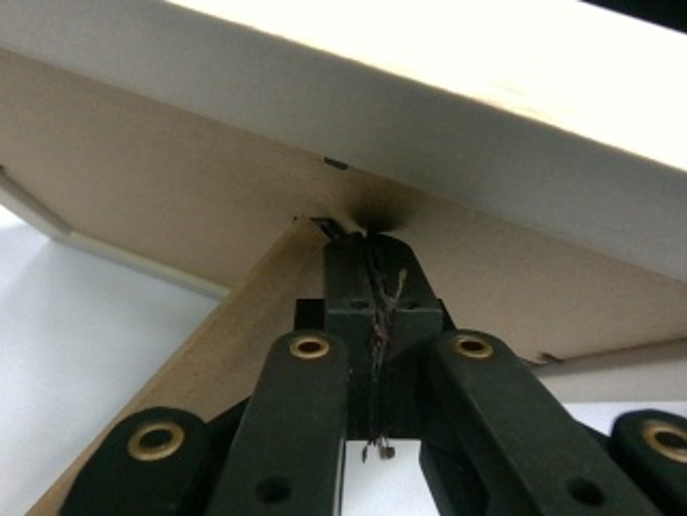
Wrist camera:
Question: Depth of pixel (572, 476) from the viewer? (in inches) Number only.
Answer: 2.0

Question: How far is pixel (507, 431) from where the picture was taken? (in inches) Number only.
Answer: 2.2

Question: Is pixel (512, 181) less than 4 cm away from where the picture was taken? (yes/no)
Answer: no

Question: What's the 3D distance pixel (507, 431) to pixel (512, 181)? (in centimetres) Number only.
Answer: 4.6

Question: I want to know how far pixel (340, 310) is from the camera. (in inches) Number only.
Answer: 3.2

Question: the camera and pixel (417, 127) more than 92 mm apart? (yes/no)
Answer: no

